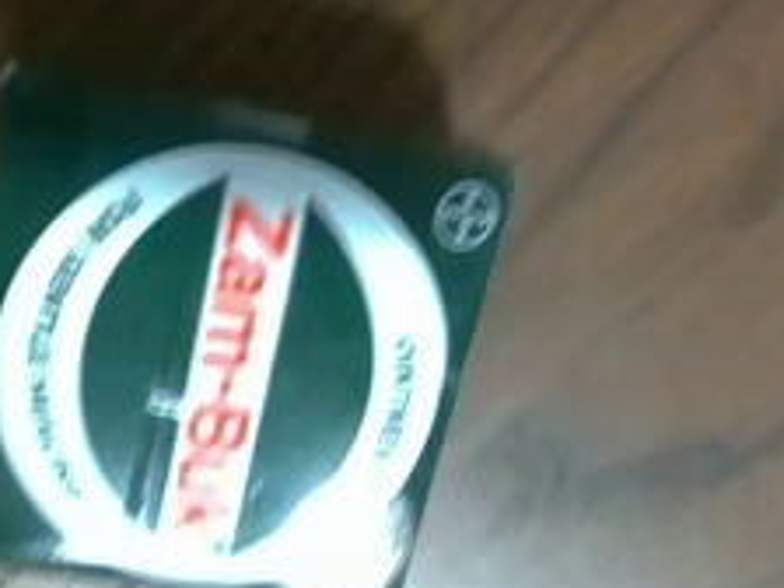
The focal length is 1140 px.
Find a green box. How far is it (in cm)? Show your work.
Pixel: (236, 264)
Endpoints: (184, 582), (261, 112)
Size in pixels = √((261 − 184)² + (582 − 112)²) = 476 px
True size ≈ 6.0 cm
Distance from the camera = focal length × true size / size in pixels = 1140 × 6.0 / 476 = 14.4 cm
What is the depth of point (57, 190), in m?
0.131
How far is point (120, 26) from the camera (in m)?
0.150
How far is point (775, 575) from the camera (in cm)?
19.1
